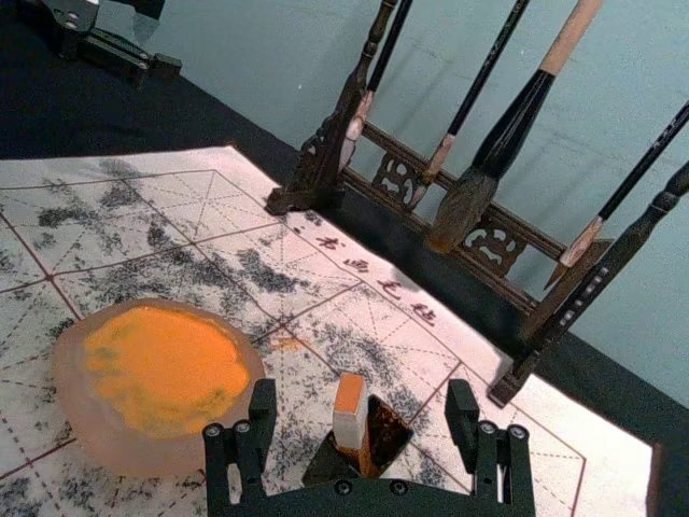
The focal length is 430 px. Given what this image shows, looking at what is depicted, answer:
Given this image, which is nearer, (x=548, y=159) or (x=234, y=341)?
(x=234, y=341)

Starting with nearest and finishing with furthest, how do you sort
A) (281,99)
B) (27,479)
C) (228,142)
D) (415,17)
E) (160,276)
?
(27,479)
(160,276)
(415,17)
(228,142)
(281,99)

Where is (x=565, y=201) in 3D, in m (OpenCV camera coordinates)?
(0.216, -0.055, 0.407)

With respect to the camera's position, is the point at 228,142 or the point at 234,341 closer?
the point at 234,341

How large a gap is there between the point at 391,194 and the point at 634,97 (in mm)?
223

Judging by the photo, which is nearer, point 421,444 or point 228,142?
point 421,444

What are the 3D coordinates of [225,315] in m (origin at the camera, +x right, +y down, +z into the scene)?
(-0.074, 0.036, 0.271)

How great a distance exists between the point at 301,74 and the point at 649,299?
1.497ft

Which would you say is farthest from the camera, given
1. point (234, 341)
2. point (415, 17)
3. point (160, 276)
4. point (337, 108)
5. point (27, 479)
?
point (415, 17)

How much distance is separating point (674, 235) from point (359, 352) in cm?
30.3

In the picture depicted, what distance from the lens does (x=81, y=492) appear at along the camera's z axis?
0.166 m

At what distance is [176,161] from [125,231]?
5.37 inches

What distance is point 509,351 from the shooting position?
357 mm

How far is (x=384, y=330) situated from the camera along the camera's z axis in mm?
316

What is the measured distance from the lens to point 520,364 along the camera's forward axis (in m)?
0.293

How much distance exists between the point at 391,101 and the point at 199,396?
1.282 feet

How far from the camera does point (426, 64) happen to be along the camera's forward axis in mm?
449

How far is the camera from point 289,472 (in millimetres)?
202

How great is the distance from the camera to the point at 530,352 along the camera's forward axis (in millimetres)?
292

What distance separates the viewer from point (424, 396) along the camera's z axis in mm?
274

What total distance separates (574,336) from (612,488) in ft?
0.597

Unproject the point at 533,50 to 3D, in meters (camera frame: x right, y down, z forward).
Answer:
(0.179, -0.195, 0.392)

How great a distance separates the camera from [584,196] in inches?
15.64
